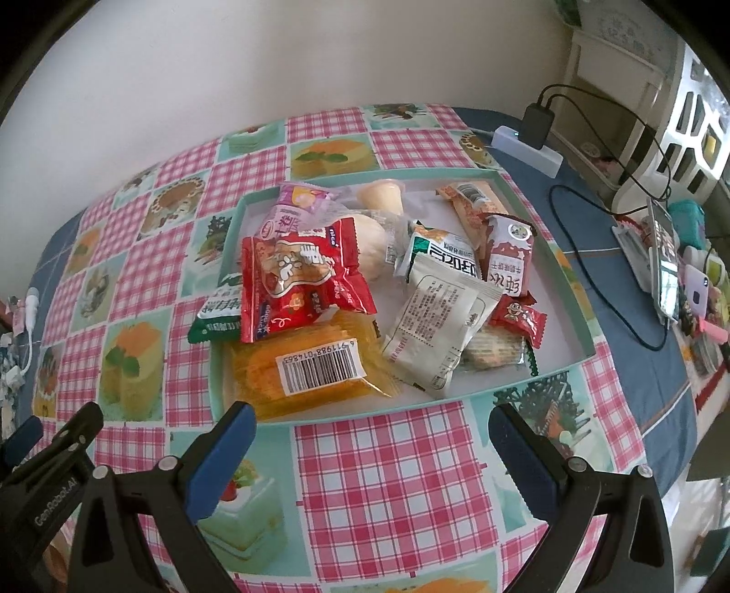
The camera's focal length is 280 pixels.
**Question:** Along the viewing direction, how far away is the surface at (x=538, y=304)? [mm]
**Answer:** 220 mm.

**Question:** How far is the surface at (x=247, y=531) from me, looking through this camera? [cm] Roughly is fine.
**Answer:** 14 cm.

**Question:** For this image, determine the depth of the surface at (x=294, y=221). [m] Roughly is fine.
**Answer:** 0.22 m.

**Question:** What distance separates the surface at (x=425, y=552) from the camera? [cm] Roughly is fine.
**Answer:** 13 cm.

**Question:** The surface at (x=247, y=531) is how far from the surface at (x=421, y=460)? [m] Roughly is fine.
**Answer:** 0.14 m.

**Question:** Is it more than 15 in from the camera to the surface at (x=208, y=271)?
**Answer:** No.

